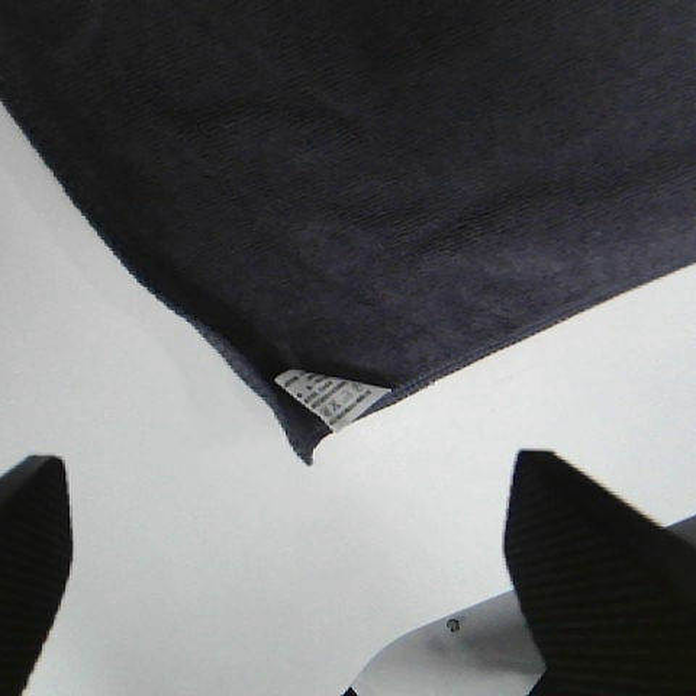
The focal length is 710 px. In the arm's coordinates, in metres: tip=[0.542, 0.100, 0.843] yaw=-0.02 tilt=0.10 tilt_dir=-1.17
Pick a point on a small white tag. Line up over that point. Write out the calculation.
Small white tag: at (337, 399)
Spot straight below the gripper: (268, 265)
Gap right in the image ≈ 0.023 m
Gap up in the image ≈ -0.043 m
Image right, in the arm's axes = (cos(yaw), sin(yaw)) = (cos(-0.02), sin(-0.02)) = (1.000, -0.020)
Image up, in the arm's axes = (-sin(yaw), cos(yaw)) = (0.020, 1.000)
Move = gap right · image right + gap up · image up = 0.023 · (1.000, -0.020) + (-0.043) · (0.020, 1.000) = (0.022, -0.043) m
Goal = tip + move = (0.542, 0.100) + (0.022, -0.043) = (0.564, 0.057) m
Length of the move = √(0.022² + (-0.043)²) = 0.048 m
Lined up before the move (within 0.02 m)? 0.048 ≥ 0.02, so no
